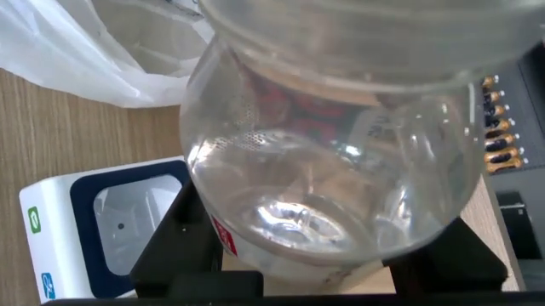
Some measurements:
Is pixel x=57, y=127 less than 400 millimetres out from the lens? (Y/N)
Y

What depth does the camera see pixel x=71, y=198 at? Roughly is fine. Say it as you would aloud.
one hundred ninety-one millimetres

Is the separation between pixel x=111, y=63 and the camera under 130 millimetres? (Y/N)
N

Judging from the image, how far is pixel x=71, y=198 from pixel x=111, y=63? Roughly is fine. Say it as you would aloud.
one hundred nine millimetres

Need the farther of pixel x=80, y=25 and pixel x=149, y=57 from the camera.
pixel x=149, y=57

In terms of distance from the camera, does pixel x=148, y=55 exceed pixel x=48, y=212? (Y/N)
Y

